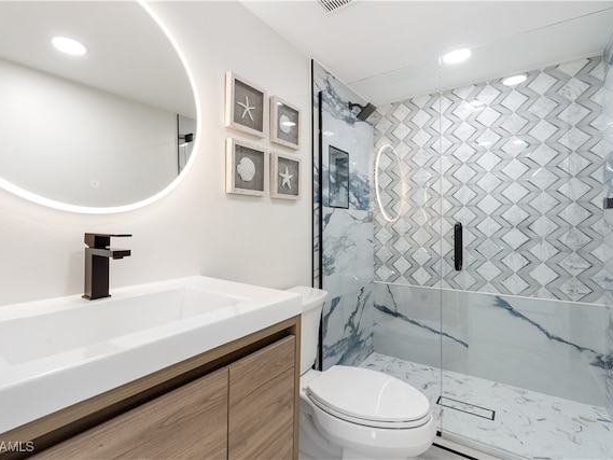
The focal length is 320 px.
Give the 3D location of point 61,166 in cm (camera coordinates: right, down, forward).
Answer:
(-75, -19, 98)

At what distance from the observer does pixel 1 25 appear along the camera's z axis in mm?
875

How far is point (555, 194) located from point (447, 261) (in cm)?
77

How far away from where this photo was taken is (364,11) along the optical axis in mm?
1619

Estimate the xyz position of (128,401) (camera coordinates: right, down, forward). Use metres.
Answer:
(-0.34, 0.33, 0.61)

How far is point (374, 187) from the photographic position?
2.45m

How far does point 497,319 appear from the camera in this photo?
2257 millimetres

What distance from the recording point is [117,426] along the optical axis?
0.57 metres

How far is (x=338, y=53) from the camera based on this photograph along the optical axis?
2025mm

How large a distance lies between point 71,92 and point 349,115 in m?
1.79

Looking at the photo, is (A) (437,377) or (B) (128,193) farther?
(A) (437,377)

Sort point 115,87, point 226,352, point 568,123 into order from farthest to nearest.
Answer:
1. point 568,123
2. point 115,87
3. point 226,352

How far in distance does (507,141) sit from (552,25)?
0.67 meters

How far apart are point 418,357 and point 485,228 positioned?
1054mm

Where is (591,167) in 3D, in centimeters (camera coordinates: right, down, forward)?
(174, -38, 197)

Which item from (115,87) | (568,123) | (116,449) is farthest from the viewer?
(568,123)

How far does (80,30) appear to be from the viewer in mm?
1015

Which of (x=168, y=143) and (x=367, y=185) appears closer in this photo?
(x=168, y=143)

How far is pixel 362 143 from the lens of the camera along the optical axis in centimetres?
243

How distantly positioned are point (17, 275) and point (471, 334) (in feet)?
8.17

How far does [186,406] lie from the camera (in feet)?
2.24

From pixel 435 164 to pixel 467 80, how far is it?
1.94 ft
